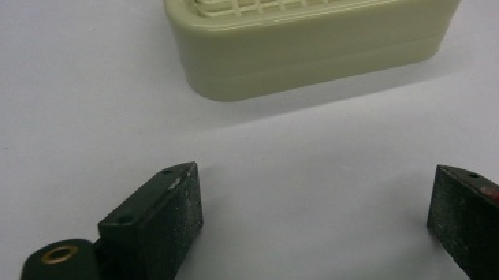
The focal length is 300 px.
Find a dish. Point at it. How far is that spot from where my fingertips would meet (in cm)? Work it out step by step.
Where the fingertips would meet: pixel (312, 183), depth ≈ 11.4 cm
Dish: pixel (312, 41), depth ≈ 11.1 cm
Ahead = object depth − fingertip depth = 11.1 − 11.4 = -0.3 cm
Right of the fingertips ≈ 0.0 cm
Down from the fingertips ≈ -5.4 cm
Distance = √(ahead² + right² + down²) = √((-0.3)² + 0.0² + (-5.4)²) = 5.4 cm
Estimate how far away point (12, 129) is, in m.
0.118
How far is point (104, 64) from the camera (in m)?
0.134
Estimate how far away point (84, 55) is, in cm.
13.7
